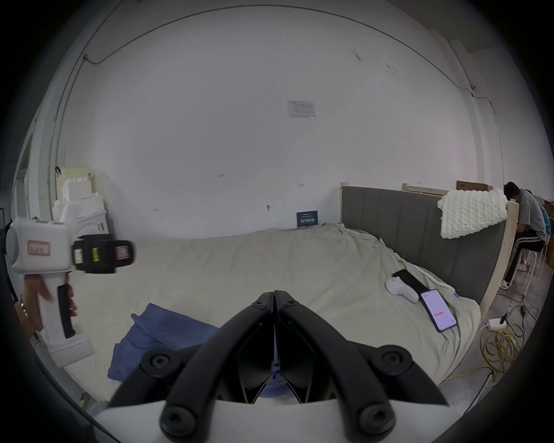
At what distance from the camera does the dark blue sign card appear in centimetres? 132.0 centimeters.
